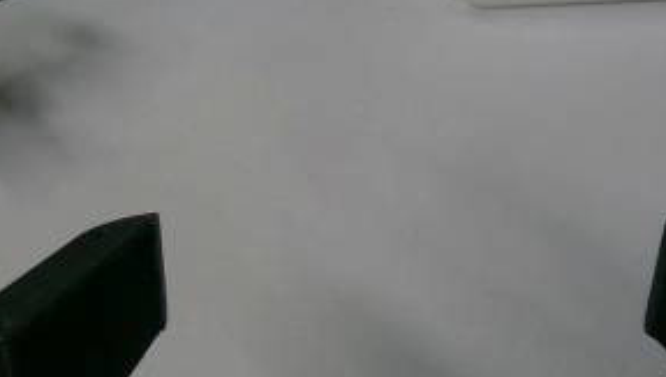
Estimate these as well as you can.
What's the camera depth reading for pixel [234, 156]?
A. 12.8 centimetres B. 24.2 centimetres
Answer: B.
Distance of pixel [308, 47] from the lens?
A. 27.4 centimetres B. 56.9 centimetres
Answer: A.
Quick one: how much further out is pixel [482, 38] than pixel [519, 190]?
A. 5.4 centimetres B. 3.0 centimetres
Answer: A.
distance from camera to pixel [116, 368]?
A. 2.0 centimetres B. 1.0 centimetres C. 7.8 centimetres D. 4.0 centimetres
Answer: C.
pixel [380, 239] or pixel [216, 193] nearer to camera
A. pixel [380, 239] B. pixel [216, 193]
Answer: A.
